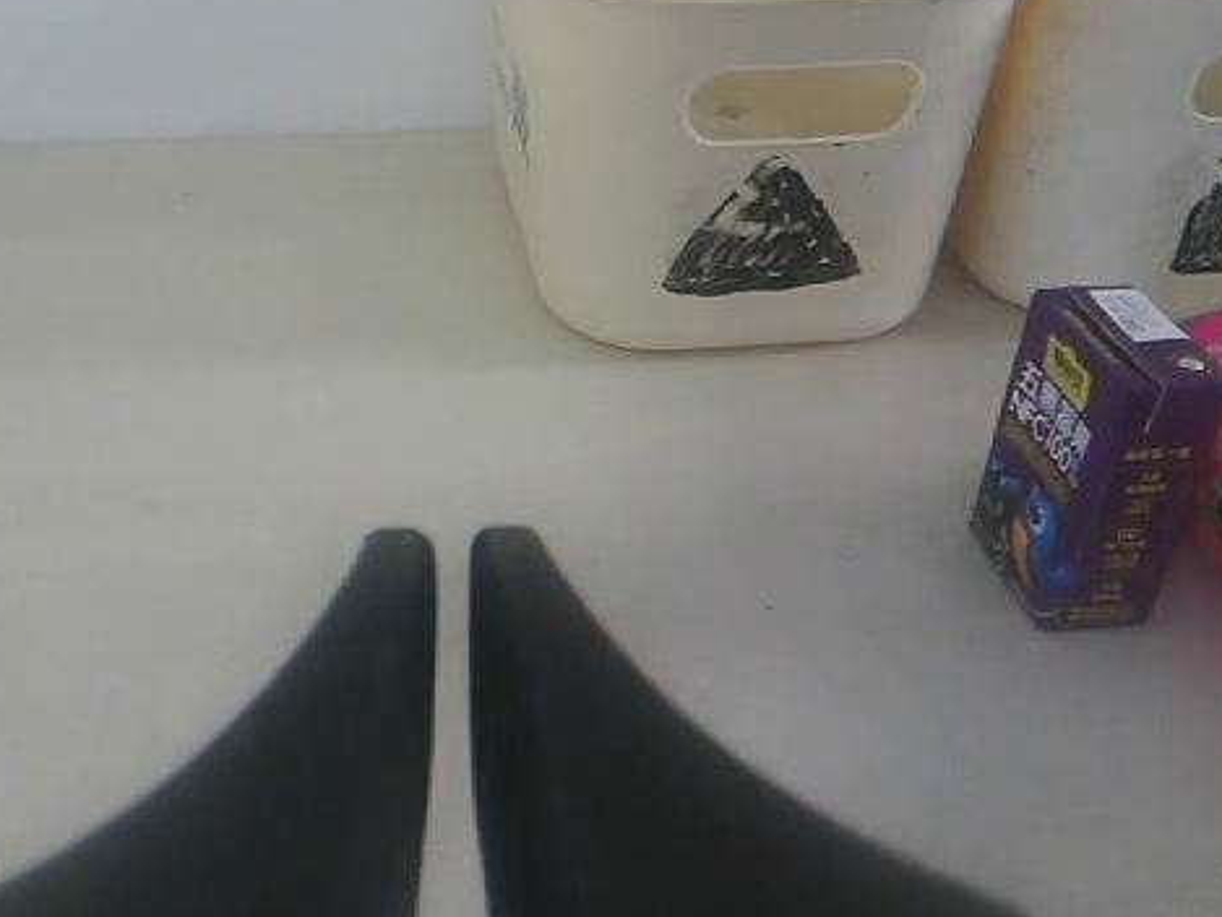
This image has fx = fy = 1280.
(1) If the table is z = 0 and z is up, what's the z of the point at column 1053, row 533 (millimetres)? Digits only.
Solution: 32
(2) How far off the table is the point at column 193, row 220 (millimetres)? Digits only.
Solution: 0
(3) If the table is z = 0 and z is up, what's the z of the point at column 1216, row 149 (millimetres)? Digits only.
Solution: 85
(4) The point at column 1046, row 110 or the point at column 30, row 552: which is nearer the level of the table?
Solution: point at column 30, row 552
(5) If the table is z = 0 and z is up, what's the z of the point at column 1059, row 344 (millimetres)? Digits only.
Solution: 81
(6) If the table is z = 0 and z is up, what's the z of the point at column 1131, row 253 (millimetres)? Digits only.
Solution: 40
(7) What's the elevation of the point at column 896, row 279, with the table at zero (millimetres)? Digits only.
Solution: 31
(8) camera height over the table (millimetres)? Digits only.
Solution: 276
